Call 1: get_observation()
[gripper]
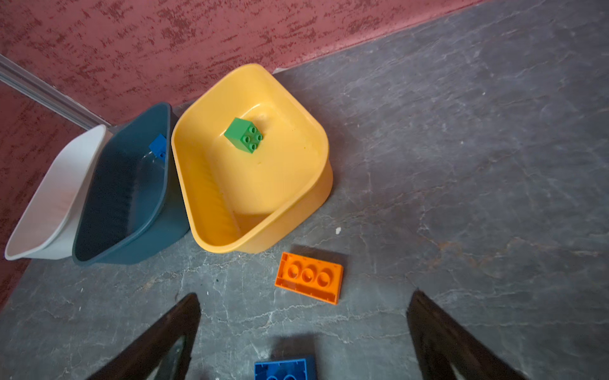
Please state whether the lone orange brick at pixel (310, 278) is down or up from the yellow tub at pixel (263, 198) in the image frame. down
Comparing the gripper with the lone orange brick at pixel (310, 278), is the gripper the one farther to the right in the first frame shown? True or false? false
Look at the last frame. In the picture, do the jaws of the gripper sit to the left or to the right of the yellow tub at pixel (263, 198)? right
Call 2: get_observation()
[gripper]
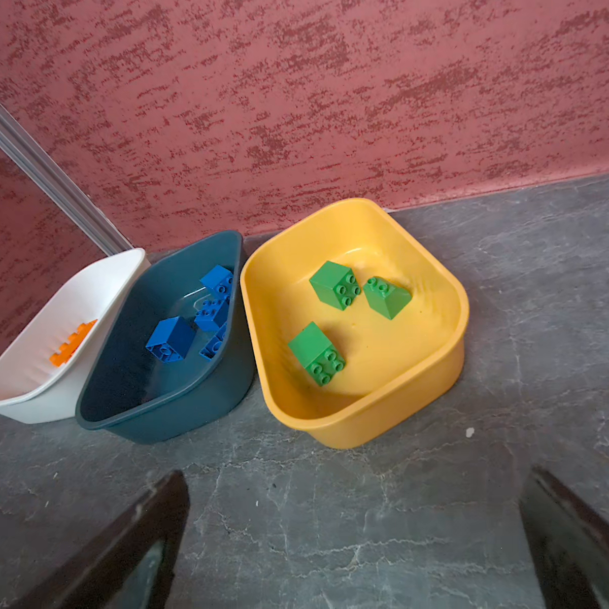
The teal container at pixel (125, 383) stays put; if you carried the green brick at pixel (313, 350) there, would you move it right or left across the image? left
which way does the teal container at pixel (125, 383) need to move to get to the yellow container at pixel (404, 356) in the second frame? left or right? right
